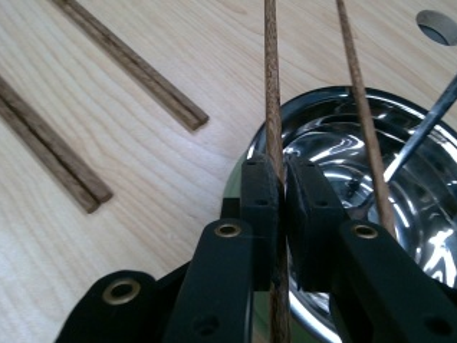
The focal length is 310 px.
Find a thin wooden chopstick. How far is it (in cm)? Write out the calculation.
Location: (88, 190)
Endpoints: (12, 126), (32, 108)
Size in pixels = √((32 − 12)² + (126 − 108)²) = 27 px
Real size ≈ 1.5 cm
Depth = focal length × real size ÷ size in pixels = 310 × 1.5 ÷ 27 = 17.2 cm
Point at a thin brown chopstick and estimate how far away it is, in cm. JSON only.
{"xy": [186, 111], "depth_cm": 20.0}
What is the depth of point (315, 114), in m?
0.165
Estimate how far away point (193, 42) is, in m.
0.234
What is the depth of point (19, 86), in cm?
19.3
